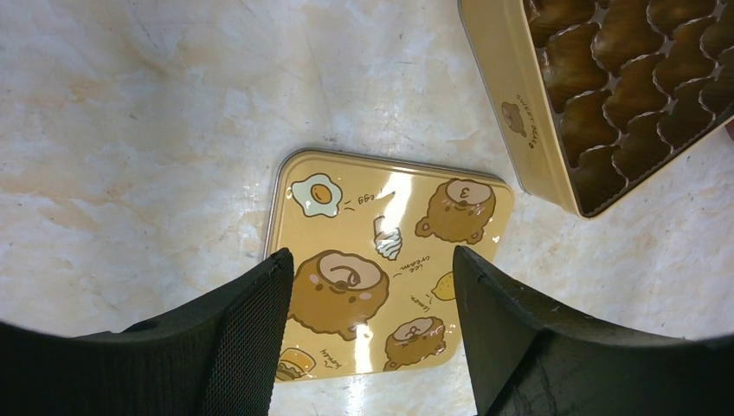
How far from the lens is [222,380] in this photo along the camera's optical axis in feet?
0.243

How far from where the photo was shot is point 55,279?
220mm

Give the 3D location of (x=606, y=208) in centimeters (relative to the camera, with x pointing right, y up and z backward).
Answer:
(17.0, 0.0, -27.0)

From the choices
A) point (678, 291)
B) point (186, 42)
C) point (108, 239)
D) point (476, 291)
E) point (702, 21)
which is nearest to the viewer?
point (476, 291)

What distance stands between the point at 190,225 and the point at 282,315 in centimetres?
13.7

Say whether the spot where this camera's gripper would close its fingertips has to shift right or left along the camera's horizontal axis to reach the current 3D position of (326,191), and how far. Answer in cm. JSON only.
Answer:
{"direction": "left", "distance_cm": 3.0}

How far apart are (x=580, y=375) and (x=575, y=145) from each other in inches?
8.61

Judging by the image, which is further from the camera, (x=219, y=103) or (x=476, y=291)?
(x=219, y=103)

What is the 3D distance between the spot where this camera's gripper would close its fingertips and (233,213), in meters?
0.129

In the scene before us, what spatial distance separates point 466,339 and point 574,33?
190mm

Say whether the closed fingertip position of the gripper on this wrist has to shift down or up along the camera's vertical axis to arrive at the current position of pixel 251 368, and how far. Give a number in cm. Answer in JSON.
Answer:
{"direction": "down", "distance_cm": 2.1}

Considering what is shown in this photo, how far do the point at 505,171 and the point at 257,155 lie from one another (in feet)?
0.625

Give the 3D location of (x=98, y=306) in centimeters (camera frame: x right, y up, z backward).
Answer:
(-17.4, -6.2, -23.4)

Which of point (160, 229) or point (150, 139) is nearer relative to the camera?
point (150, 139)

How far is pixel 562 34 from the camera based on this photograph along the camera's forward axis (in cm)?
21.2

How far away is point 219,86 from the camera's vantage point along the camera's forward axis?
0.210m

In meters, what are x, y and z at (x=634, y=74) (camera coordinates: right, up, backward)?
(0.168, 0.086, -0.239)

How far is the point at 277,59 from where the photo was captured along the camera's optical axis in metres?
0.214

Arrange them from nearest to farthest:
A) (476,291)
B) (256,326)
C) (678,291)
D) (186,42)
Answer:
(256,326) → (476,291) → (186,42) → (678,291)

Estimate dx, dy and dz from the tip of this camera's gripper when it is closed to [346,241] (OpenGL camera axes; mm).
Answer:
(-19, -4, -112)

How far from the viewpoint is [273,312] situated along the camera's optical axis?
0.117 metres

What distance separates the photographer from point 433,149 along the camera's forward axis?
27.1 cm

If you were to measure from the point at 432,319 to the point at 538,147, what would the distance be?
6.42 inches

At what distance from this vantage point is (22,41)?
0.175 meters

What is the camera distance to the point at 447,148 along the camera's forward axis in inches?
10.79

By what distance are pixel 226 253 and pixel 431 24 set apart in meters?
0.200
